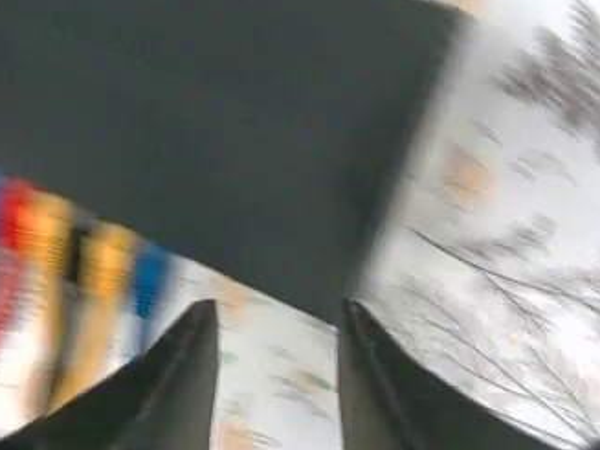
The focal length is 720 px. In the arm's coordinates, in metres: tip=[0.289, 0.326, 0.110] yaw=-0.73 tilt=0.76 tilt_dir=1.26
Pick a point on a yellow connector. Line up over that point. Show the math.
Yellow connector: at (109, 252)
Spot straight below the gripper: (363, 250)
Error right in the image ≈ -0.094 m
Error up in the image ≈ -0.010 m
Image right, in the arm's axes = (cos(yaw), sin(yaw)) = (cos(-0.73), sin(-0.73)) = (0.745, -0.667)
Image up, in the arm's axes = (-sin(yaw), cos(yaw)) = (0.667, 0.745)
Move = error right × image right + error up × image up = -0.094 × (0.745, -0.667) + (-0.010) × (0.667, 0.745) = (-0.077, 0.055) m
New position = tip + move = (0.289, 0.326) + (-0.077, 0.055) = (0.212, 0.381) m
Length of the move = √((-0.077)² + 0.055²) = 0.095 m
Lined up before the move (within 0.02 m)? 0.095 ≥ 0.02, so no
